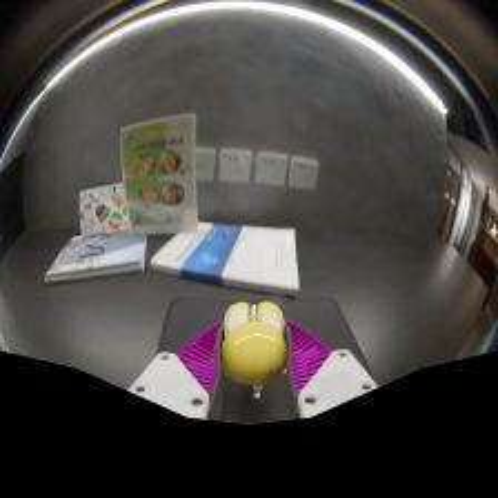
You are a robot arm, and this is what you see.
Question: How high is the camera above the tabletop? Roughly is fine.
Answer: The lens's height over the tabletop is 23 centimetres.

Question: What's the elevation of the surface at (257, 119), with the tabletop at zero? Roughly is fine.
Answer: Measured up from the tabletop, the surface at (257, 119) is at 34 centimetres.

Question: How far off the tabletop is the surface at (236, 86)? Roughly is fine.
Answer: Measured up from the tabletop, the surface at (236, 86) is at 44 centimetres.

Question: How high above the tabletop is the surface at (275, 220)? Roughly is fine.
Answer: Relative to the tabletop, the height of the surface at (275, 220) is 3 centimetres.

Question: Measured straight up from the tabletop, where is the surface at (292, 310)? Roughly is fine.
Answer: The surface at (292, 310) is 0 centimetres above the tabletop.

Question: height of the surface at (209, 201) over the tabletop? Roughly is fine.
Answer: The surface at (209, 201) is 8 centimetres above the tabletop.

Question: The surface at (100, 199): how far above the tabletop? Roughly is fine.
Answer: Measured up from the tabletop, the surface at (100, 199) is at 11 centimetres.

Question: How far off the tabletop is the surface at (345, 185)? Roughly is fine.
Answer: The surface at (345, 185) is 18 centimetres above the tabletop.

